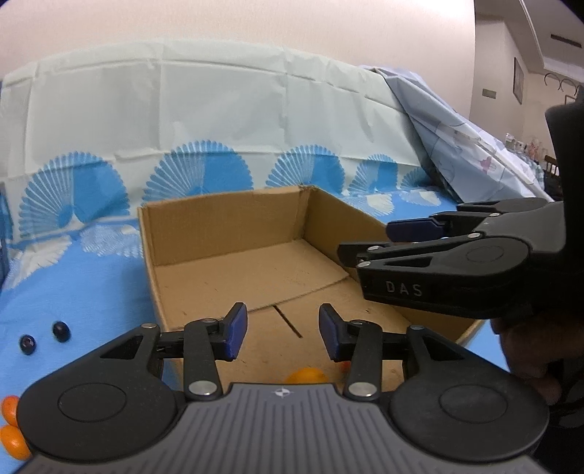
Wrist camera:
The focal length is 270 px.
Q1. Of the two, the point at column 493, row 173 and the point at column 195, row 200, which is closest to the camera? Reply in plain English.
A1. Of the point at column 195, row 200 and the point at column 493, row 173, the one nearer the lens is the point at column 195, row 200.

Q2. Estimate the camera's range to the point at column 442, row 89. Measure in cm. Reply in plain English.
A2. The distance from the camera to the point at column 442, row 89 is 121.0 cm.

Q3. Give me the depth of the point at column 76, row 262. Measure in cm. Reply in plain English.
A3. Relative to the camera, the point at column 76, row 262 sits at a depth of 38.8 cm.

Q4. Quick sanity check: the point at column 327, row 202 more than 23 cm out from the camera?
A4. yep

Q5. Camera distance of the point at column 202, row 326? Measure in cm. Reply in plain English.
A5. The point at column 202, row 326 appears at a camera distance of 9.5 cm.

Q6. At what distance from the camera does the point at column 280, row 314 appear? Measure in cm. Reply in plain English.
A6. The point at column 280, row 314 appears at a camera distance of 33.3 cm.

